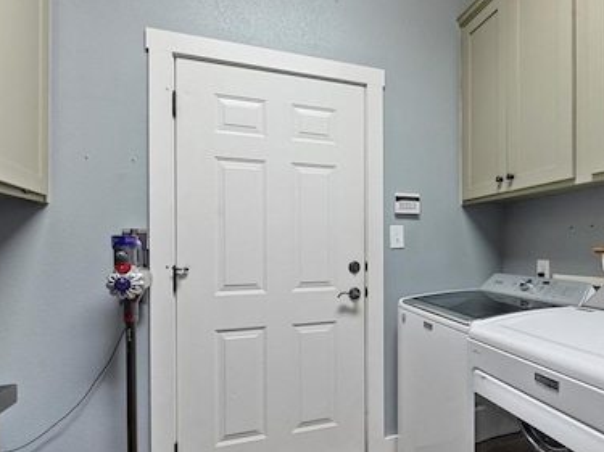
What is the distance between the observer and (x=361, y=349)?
1.95 metres

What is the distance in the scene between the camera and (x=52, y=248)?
5.87 ft

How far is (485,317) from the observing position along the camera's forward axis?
122 centimetres

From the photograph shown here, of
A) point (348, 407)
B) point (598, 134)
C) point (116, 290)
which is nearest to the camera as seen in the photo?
point (598, 134)

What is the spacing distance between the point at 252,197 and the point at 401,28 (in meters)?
1.26

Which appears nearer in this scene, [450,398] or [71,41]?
[450,398]

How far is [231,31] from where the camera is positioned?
6.50 ft

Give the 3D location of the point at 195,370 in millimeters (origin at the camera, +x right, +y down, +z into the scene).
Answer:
(-467, 688, 1823)

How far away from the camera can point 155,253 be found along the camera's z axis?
1.83 m

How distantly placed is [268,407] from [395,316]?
81cm

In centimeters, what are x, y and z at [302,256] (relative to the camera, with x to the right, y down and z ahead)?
(3, 17, 195)

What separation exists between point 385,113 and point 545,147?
0.87m

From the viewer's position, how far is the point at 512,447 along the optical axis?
91 centimetres

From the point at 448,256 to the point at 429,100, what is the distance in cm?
90

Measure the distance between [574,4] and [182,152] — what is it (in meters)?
1.74

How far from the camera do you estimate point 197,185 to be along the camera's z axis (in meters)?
1.89

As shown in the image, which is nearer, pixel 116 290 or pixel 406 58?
pixel 116 290

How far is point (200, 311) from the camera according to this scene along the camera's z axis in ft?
6.07

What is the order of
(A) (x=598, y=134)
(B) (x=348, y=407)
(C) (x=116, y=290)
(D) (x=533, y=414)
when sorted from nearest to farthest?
(D) (x=533, y=414)
(A) (x=598, y=134)
(C) (x=116, y=290)
(B) (x=348, y=407)

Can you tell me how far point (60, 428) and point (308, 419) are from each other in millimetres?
1049

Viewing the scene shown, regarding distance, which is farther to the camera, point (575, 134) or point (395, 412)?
point (395, 412)

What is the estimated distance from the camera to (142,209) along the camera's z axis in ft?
6.05

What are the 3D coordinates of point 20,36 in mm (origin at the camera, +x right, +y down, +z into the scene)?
(-955, -654, 1621)
